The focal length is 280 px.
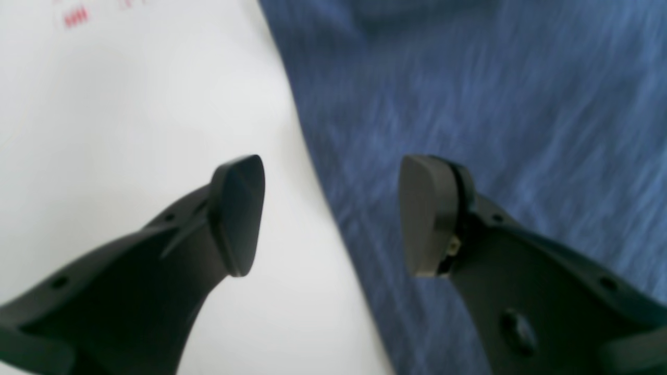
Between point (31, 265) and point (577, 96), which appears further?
point (31, 265)

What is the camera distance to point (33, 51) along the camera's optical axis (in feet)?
0.662

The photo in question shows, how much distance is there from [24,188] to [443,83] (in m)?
0.318

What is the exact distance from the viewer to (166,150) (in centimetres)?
20.2

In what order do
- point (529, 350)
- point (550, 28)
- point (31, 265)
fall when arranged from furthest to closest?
point (31, 265)
point (550, 28)
point (529, 350)

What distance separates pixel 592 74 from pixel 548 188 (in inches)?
2.84

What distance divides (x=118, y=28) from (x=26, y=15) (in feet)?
0.246

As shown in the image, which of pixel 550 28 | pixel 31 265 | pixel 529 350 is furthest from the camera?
pixel 31 265

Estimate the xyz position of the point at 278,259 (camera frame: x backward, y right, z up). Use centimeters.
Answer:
(-20.0, -4.3, -4.9)

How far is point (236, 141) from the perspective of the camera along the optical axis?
196 mm

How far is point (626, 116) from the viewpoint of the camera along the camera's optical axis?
0.166 meters

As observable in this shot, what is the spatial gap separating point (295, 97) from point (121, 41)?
0.432 feet

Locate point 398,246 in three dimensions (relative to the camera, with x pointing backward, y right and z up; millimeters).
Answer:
(-188, 40, -37)

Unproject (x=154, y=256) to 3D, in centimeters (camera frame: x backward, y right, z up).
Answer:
(-6.4, -4.2, -1.5)

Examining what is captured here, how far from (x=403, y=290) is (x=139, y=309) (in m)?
0.161

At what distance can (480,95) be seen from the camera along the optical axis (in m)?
0.177

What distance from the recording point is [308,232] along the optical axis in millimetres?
196

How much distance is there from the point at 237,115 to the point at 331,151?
2.76 inches

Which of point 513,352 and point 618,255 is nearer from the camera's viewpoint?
point 513,352

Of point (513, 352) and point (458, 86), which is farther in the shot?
point (458, 86)

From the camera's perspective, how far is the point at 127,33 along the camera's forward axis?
195 millimetres

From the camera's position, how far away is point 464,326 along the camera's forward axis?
186 mm

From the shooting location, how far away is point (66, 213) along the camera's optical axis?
21.4 centimetres
